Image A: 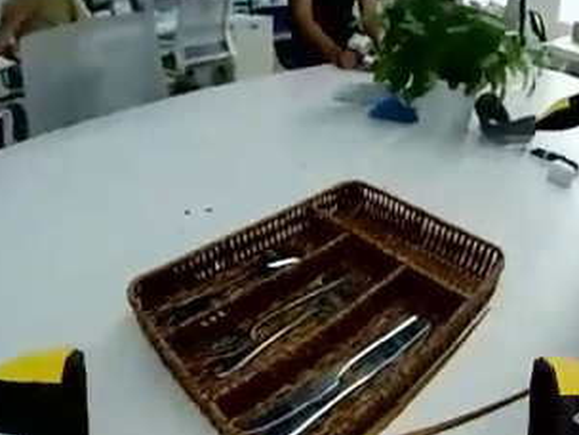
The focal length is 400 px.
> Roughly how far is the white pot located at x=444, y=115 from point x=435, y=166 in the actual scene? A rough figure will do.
0.21 m
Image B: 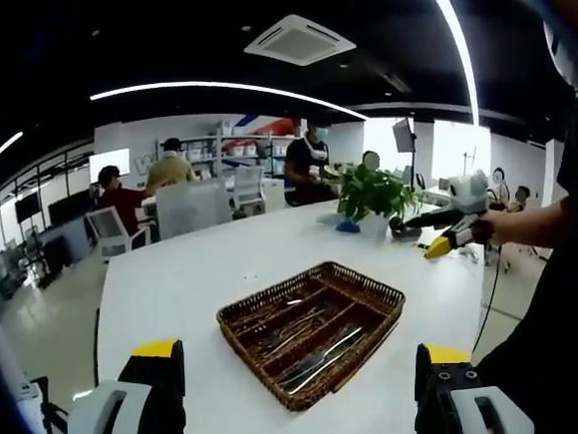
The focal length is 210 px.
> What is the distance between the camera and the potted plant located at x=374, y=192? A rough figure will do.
0.78 m
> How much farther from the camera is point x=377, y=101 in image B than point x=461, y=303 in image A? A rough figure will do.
3.94 m
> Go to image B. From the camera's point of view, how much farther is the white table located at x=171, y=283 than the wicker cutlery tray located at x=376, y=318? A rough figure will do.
0.13 m
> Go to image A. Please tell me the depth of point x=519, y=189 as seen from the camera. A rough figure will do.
0.63 m
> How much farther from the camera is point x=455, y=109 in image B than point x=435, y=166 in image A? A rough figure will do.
2.49 m
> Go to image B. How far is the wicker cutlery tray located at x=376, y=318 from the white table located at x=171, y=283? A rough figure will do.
0.53 m
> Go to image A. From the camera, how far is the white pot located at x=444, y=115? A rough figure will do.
0.83 m
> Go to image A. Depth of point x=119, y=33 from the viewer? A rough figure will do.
1.07 m
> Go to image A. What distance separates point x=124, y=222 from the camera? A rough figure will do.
0.54 m
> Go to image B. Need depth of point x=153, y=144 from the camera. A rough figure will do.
3.71 m
